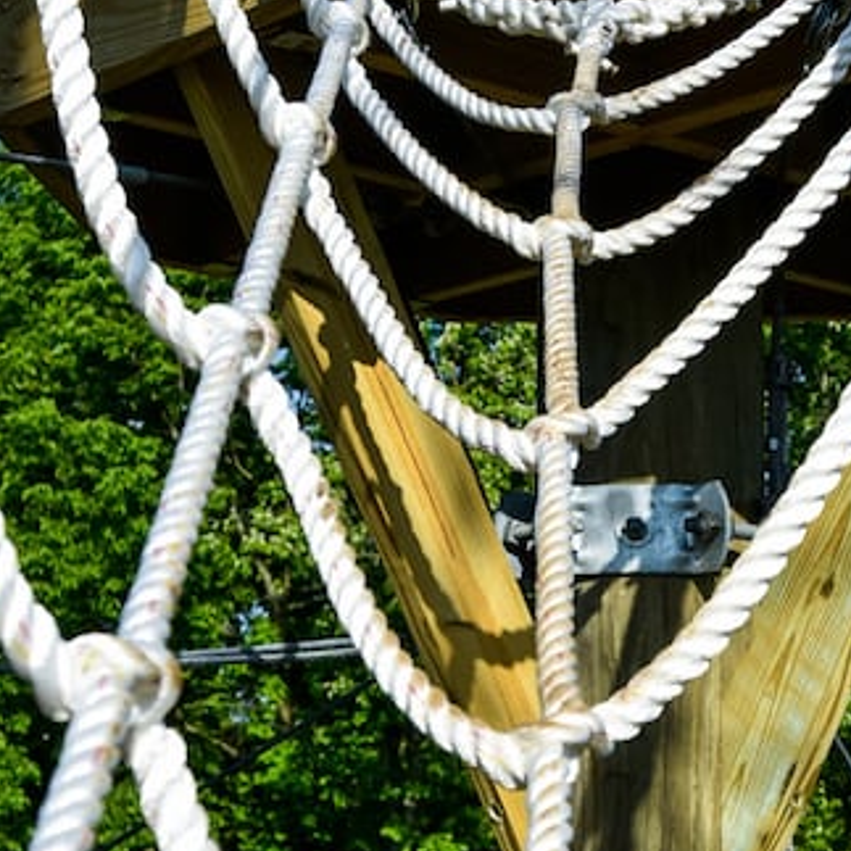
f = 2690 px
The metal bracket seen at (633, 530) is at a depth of 367.3 cm.
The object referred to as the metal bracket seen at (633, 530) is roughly 31.9 cm long.
